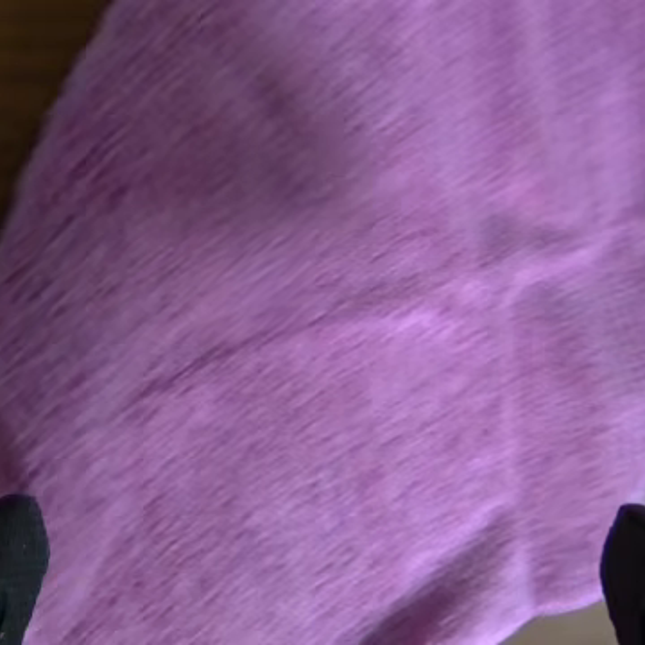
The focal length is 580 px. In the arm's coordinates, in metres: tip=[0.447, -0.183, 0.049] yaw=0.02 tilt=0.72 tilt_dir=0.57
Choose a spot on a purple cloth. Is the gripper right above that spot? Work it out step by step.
Purple cloth: at (328, 334)
Going straight down, the gripper lands at: (178, 444)
Error right in the image ≈ 0.043 m
Error up in the image ≈ 0.024 m
Image right, in the arm's axes = (cos(yaw), sin(yaw)) = (cos(0.02), sin(0.02)) = (1.000, 0.020)
Image up, in the arm's axes = (-sin(yaw), cos(yaw)) = (-0.020, 1.000)
Move = error right * image right + error up * image up = 0.043 * (1.000, 0.020) + 0.024 * (-0.020, 1.000) = (0.043, 0.025) m
Goal = tip + move = (0.447, -0.183) + (0.043, 0.025) = (0.490, -0.158) m
Distance to move = sqrt(0.043^2 + 0.025^2) = 0.050 m
Lined up (within 0.02 m)? 0.050 >= 0.02, so no
